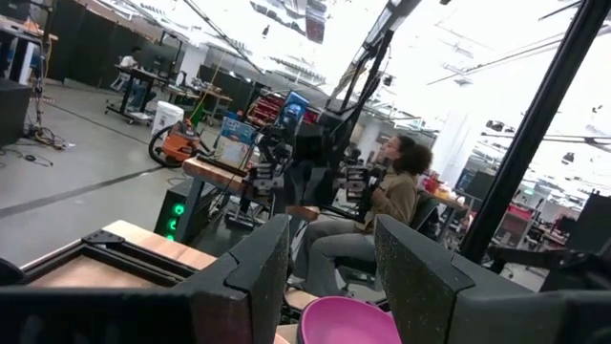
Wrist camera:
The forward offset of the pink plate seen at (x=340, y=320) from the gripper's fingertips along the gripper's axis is 24.1 cm.
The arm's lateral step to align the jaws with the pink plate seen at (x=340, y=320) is 3.5 cm right.
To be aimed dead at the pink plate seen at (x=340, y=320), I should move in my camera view down.
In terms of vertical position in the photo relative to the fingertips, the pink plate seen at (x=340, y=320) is further down.
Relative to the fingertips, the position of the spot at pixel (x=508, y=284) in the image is lower.
